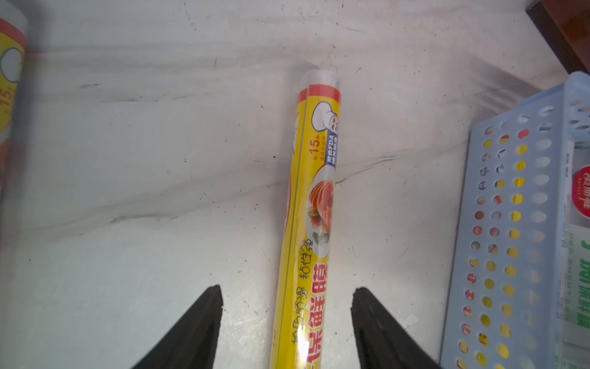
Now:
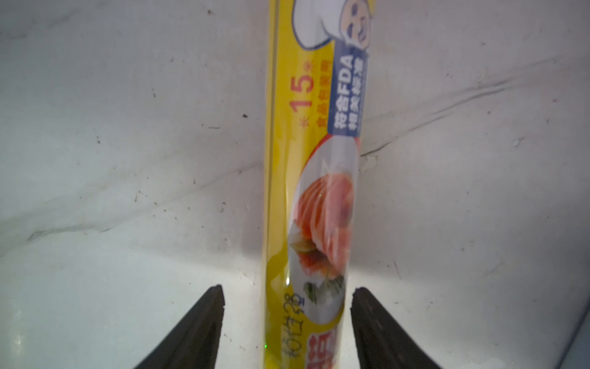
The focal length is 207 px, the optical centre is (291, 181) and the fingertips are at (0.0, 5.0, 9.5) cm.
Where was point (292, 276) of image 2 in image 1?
[307, 229]
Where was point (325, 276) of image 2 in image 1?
[322, 230]
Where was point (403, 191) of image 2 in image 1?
[354, 204]
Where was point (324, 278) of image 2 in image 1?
[321, 231]
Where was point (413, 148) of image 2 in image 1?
[358, 182]
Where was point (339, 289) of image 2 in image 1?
[328, 240]
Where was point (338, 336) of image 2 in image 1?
[327, 269]
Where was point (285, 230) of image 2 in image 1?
[304, 207]
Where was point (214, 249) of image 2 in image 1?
[246, 234]
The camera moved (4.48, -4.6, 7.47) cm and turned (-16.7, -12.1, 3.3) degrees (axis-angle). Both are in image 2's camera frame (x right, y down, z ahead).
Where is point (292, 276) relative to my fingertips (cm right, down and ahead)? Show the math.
In image 1: (307, 229)
Lens distortion: small
Corrected for the turn = (307, 229) rotated by (16.7, 12.1, -3.3) degrees = (353, 166)
Disparity in y = 166 − 276 = -110 px
Pixels from centre = 166 − 181 = -15 px
Depth = (focal length × move down − pixels from centre × move ahead) / disparity = (207 × (-4.6) − (-15) × 7.47) / (-110) = (-952.2 − (-112.05)) / (-110) = -840.15 / (-110) = 7.6 cm
Right of the camera ≈ 0.1 cm
Down from the camera ≈ 3.3 cm
From the fingertips = (right, down, depth) − fingertips = (0.1, 3.3, 7.6) − (0.0, 5.0, 9.5) = (0.1, -1.7, -1.9) cm
Between the fingers? no
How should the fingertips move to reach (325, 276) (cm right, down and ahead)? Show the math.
In image 1: (322, 230)
Lens distortion: small
Corrected for the turn = (322, 230) rotated by (16.7, 12.1, -3.3) degrees = (369, 166)
Disparity in y = 166 − 276 = -110 px
Pixels from centre = 166 − 181 = -15 px
Depth = (focal length × move down − pixels from centre × move ahead) / disparity = (207 × (-4.6) − (-15) × 7.47) / (-110) = (-952.2 − (-112.05)) / (-110) = -840.15 / (-110) = 7.6 cm
Right of the camera ≈ 1.3 cm
Down from the camera ≈ 3.3 cm
From the fingertips = (right, down, depth) − fingertips = (1.3, 3.3, 7.6) − (0.0, 5.0, 9.5) = (1.3, -1.7, -1.9) cm
Between the fingers? no
